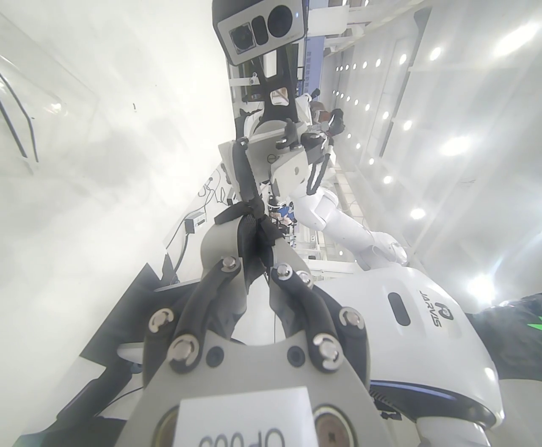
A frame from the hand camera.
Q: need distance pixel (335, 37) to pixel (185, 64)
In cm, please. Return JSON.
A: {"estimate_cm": 715.2}
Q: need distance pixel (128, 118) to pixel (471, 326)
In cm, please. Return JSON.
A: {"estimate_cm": 72.1}
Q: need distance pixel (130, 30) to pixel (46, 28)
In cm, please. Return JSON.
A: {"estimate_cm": 13.1}
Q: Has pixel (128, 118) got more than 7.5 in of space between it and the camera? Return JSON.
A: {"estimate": true}
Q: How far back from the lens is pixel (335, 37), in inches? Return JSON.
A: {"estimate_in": 206.8}
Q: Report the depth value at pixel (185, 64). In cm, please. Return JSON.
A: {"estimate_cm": 41.8}
